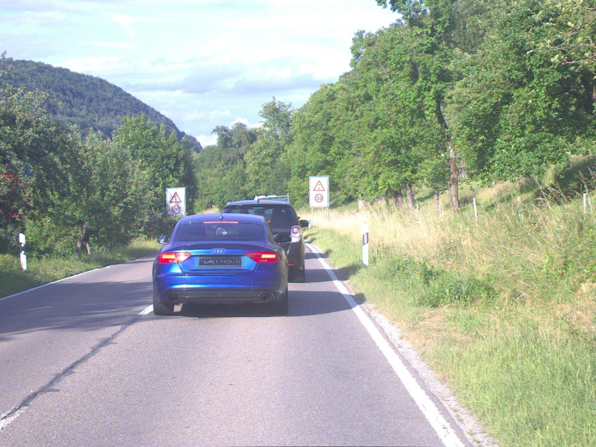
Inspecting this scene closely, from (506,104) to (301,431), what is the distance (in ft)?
98.6

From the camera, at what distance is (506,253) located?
23.6m

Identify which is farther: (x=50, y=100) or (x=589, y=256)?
(x=50, y=100)

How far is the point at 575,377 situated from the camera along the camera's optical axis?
368 inches

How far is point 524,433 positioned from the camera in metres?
8.09

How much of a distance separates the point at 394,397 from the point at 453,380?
95 centimetres

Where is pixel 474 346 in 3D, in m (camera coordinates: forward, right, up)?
(13.41, 1.86, -1.29)

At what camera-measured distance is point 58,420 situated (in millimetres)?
8979

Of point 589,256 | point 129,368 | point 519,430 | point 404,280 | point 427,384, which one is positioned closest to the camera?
point 519,430

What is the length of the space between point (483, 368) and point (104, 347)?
4511 mm

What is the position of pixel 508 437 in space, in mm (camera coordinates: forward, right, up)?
(8255, 1362, -1378)

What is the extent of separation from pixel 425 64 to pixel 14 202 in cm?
1440

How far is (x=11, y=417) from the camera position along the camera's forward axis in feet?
29.8

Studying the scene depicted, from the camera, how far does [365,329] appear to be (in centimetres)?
1549

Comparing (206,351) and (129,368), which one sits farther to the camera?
(206,351)

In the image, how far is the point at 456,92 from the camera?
4142 cm

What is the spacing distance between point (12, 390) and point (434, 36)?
3388 centimetres

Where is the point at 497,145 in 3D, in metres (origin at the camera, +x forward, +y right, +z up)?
(38.15, 5.98, 2.33)

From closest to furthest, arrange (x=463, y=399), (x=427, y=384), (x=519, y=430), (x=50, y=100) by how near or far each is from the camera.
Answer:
(x=519, y=430)
(x=463, y=399)
(x=427, y=384)
(x=50, y=100)

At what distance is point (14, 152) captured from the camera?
1560 inches

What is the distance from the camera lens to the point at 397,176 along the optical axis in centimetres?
5556

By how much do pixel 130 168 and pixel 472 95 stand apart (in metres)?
25.8

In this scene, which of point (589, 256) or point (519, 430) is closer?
point (519, 430)
